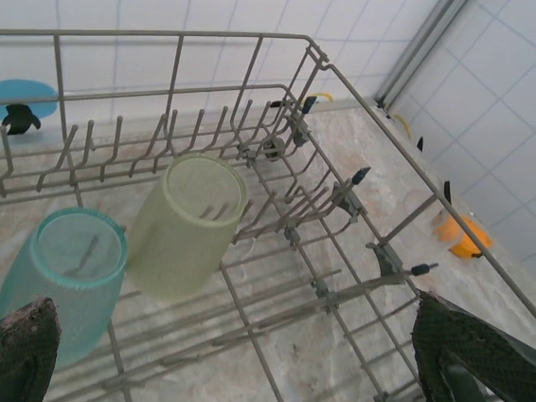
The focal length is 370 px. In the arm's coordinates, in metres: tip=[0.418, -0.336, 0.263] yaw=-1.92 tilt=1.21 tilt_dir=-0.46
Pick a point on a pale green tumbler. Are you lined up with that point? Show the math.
Pale green tumbler: pixel (181, 233)
Where the gripper would land if lowered vertically: below the image
Offset right in the image ≈ -0.004 m
Offset up in the image ≈ 0.096 m
Image right, in the arm's axes = (cos(yaw), sin(yaw)) = (cos(-1.92), sin(-1.92)) = (-0.342, -0.940)
Image up, in the arm's axes = (-sin(yaw), cos(yaw)) = (0.940, -0.342)
Move = offset right * image right + offset up * image up = -0.004 * (-0.342, -0.940) + 0.096 * (0.940, -0.342) = (0.092, -0.029) m
New position = tip + move = (0.418, -0.336) + (0.092, -0.029) = (0.510, -0.365) m
Length of the move = sqrt(0.092^2 + (-0.029)^2) = 0.096 m
Lined up (within 0.02 m)? 0.096 >= 0.02, so no
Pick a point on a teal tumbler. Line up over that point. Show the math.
Teal tumbler: pixel (69, 263)
Where the gripper would land if lowered vertically: below the image
Offset right in the image ≈ -0.064 m
Offset up in the image ≈ 0.066 m
Image right, in the arm's axes = (cos(yaw), sin(yaw)) = (cos(-1.92), sin(-1.92)) = (-0.342, -0.940)
Image up, in the arm's axes = (-sin(yaw), cos(yaw)) = (0.940, -0.342)
Move = offset right * image right + offset up * image up = -0.064 * (-0.342, -0.940) + 0.066 * (0.940, -0.342) = (0.084, 0.038) m
New position = tip + move = (0.418, -0.336) + (0.084, 0.038) = (0.502, -0.298) m
Length of the move = sqrt(0.084^2 + 0.038^2) = 0.092 m
Lined up to begin with (within 0.02 m)? 0.092 >= 0.02, so no
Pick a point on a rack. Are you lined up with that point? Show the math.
Rack: pixel (301, 195)
Where the gripper would land if lowered vertically: below the image
Offset right in the image ≈ 0.144 m
Offset up in the image ≈ 0.246 m
Image right, in the arm's axes = (cos(yaw), sin(yaw)) = (cos(-1.92), sin(-1.92)) = (-0.342, -0.940)
Image up, in the arm's axes = (-sin(yaw), cos(yaw)) = (0.940, -0.342)
Move = offset right * image right + offset up * image up = 0.144 * (-0.342, -0.940) + 0.246 * (0.940, -0.342) = (0.182, -0.219) m
New position = tip + move = (0.418, -0.336) + (0.182, -0.219) = (0.600, -0.555) m
Length of the move = sqrt(0.182^2 + (-0.219)^2) = 0.285 m
Lined up (within 0.02 m)? 0.285 >= 0.02, so no
